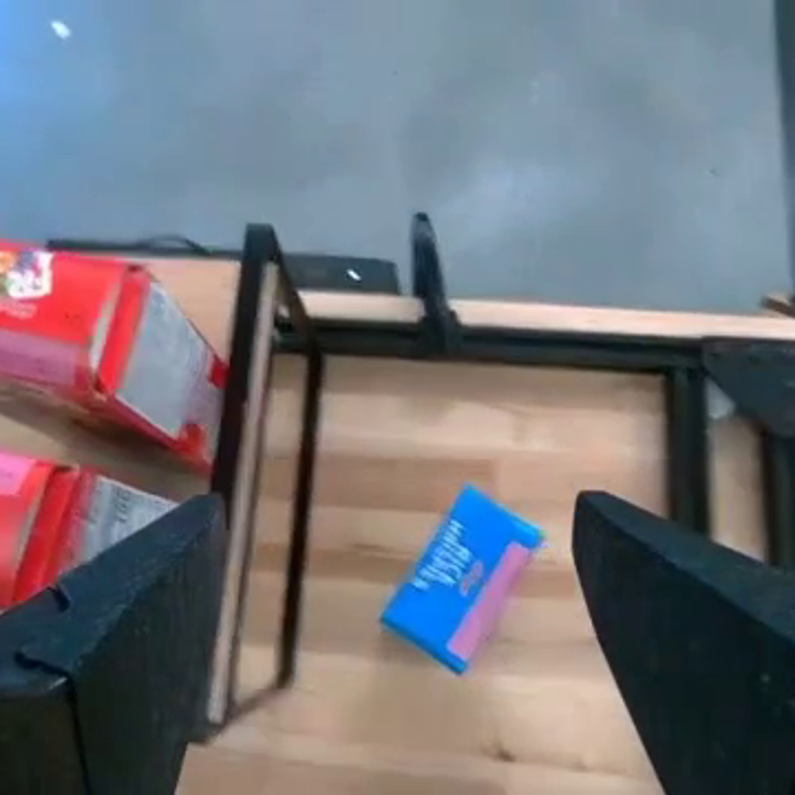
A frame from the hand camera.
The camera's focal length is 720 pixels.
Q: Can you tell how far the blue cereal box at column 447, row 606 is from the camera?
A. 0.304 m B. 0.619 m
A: A. 0.304 m
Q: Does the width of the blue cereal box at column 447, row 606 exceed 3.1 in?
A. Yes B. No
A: B. No
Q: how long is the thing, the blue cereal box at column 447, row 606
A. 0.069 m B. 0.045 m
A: A. 0.069 m
